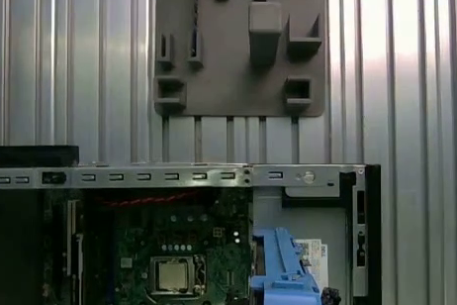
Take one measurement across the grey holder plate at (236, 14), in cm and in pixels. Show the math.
Real span ≈ 20.2 cm
Opposite edges: (157, 24), (325, 25)
Span in pixels = √((325 - 157)² + (25 - 24)²) = 168 px
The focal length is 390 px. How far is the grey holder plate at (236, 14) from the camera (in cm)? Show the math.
Distance from the camera = focal length × real span / span in pixels = 390 × 20.2 / 168 = 46.9 cm
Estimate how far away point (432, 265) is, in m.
0.476
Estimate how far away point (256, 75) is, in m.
0.474
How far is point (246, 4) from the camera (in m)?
0.473
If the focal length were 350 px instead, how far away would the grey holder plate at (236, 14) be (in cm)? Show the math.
Distance from the camera = focal length × real span / span in pixels = 350 × 20.2 / 168 = 42.1 cm
